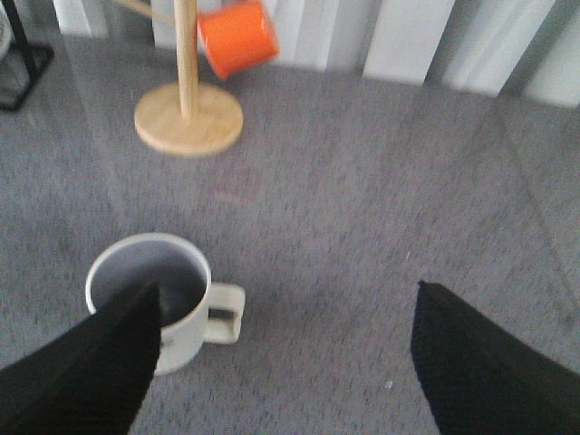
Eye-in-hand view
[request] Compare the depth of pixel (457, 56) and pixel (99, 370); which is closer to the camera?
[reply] pixel (99, 370)
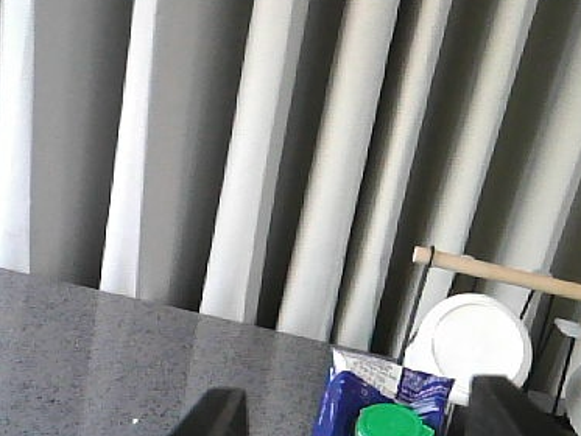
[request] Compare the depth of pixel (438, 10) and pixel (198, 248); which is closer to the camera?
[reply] pixel (438, 10)
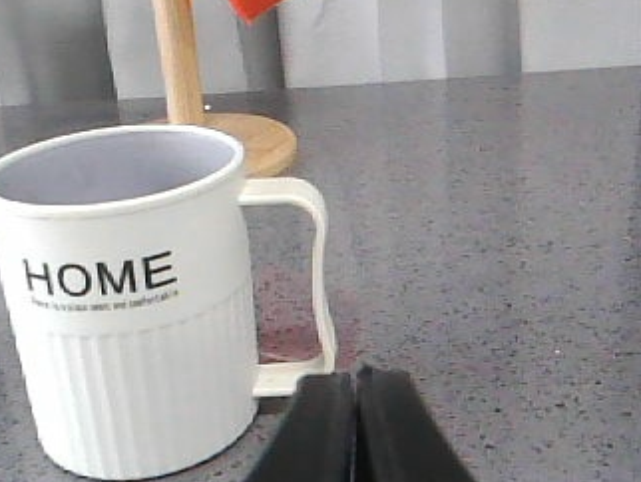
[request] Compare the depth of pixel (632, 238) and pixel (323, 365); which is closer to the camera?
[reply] pixel (323, 365)
